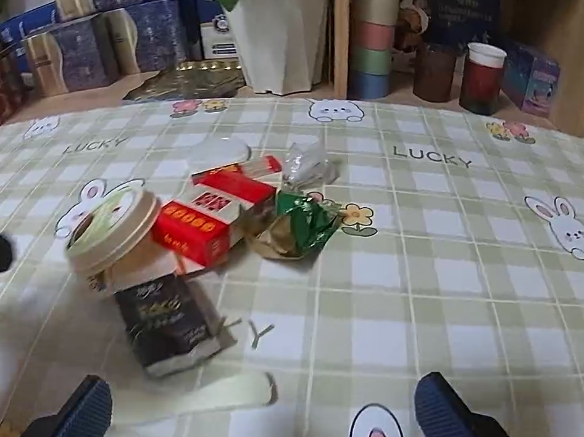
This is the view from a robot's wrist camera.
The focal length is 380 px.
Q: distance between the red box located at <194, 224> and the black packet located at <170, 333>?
8.0 cm
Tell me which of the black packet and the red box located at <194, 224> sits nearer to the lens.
The black packet
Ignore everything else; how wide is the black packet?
4.9 cm
